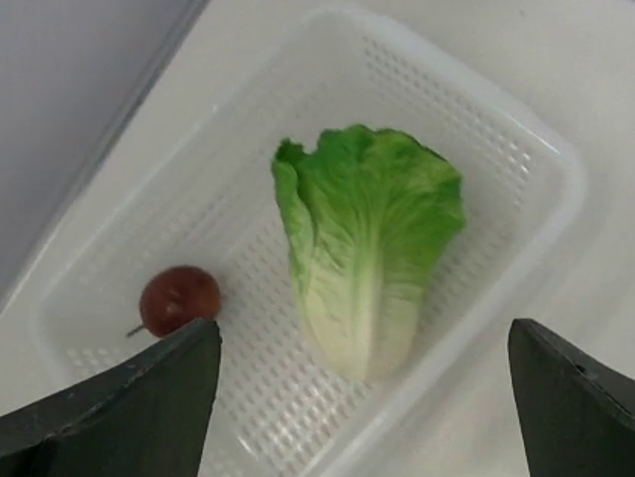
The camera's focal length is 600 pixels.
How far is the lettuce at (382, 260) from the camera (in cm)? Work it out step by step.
Physical span ≈ 16.5 cm
Opposite edges: (356, 125), (403, 364)
Span in pixels = √((403 − 356)² + (364 − 125)²) = 244 px
Distance = focal length × physical span ÷ span in pixels = 600 × 16.5 ÷ 244 = 40.6 cm
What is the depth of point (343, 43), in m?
0.47
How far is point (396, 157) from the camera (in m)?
0.40
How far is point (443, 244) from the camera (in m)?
0.41
